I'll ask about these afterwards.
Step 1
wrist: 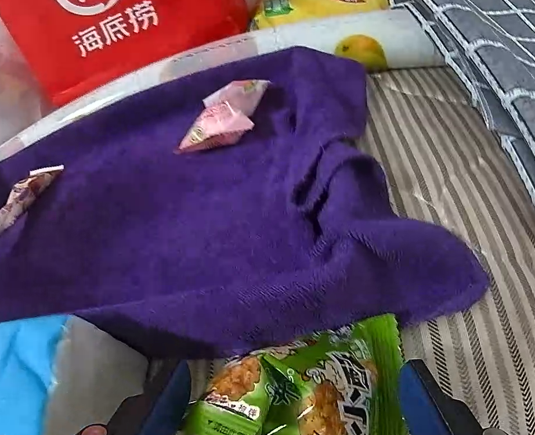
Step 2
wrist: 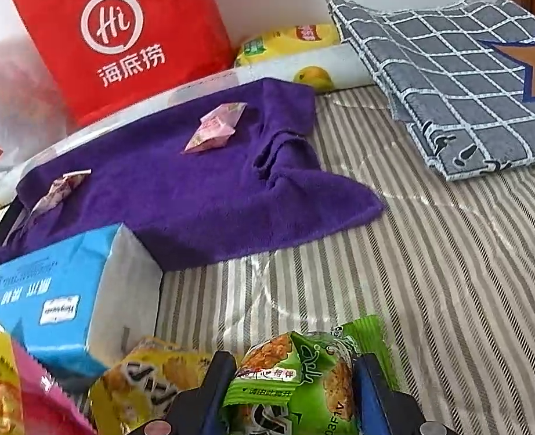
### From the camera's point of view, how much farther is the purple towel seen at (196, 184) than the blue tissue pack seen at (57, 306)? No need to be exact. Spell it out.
fourteen centimetres

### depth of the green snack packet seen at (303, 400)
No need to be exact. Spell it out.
eight centimetres

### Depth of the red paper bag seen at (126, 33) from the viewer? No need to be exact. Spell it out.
thirty-seven centimetres

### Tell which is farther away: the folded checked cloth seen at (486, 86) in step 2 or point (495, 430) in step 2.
the folded checked cloth seen at (486, 86) in step 2

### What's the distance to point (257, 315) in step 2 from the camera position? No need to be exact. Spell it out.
nineteen centimetres

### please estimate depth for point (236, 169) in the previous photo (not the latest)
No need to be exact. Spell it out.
twenty-one centimetres

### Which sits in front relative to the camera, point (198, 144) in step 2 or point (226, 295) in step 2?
point (226, 295) in step 2

